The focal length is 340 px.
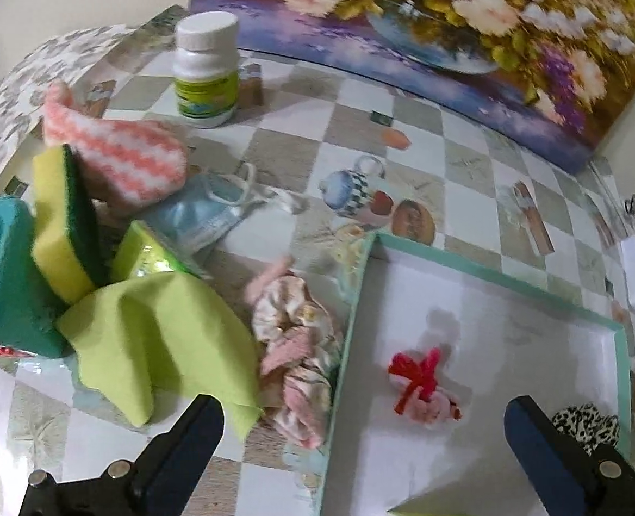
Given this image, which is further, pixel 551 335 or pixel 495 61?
pixel 495 61

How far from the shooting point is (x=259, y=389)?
0.527 ft

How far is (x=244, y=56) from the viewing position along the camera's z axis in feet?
1.172

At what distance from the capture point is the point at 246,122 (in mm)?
296

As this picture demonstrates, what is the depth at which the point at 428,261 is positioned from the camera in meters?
0.234

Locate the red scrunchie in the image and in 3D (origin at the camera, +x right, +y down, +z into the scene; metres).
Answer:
(421, 384), at (0.065, 0.080, 0.194)

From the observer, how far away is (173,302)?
0.169m

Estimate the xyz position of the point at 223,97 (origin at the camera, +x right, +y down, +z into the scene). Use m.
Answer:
(-0.085, -0.141, 0.261)

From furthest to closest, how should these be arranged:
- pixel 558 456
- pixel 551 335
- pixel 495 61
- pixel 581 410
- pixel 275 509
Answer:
1. pixel 495 61
2. pixel 551 335
3. pixel 581 410
4. pixel 275 509
5. pixel 558 456

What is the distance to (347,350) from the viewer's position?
18.0 cm

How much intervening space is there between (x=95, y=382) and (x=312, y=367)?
0.457 feet

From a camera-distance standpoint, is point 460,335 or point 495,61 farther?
point 495,61

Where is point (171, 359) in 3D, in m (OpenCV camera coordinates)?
(-0.086, 0.055, 0.175)

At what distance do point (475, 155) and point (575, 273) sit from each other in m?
0.175

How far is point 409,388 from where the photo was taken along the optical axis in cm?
19.4

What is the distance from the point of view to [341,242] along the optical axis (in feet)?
0.818

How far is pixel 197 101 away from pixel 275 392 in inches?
9.36

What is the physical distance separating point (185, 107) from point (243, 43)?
0.566ft
